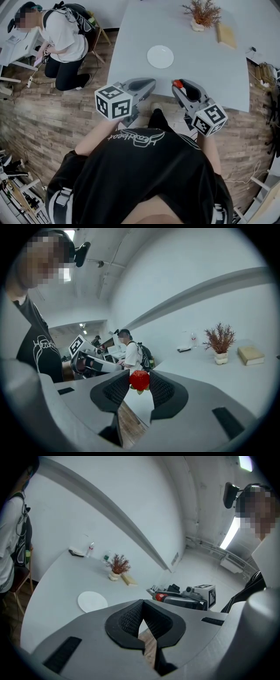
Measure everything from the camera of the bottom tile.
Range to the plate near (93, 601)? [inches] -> 11 in.
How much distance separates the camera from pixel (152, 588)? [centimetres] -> 261 cm.
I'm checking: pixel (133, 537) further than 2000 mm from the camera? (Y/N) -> N.
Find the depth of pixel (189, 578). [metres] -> 2.55 m.
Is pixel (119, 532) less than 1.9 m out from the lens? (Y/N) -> Y.
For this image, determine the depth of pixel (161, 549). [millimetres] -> 1571 mm.
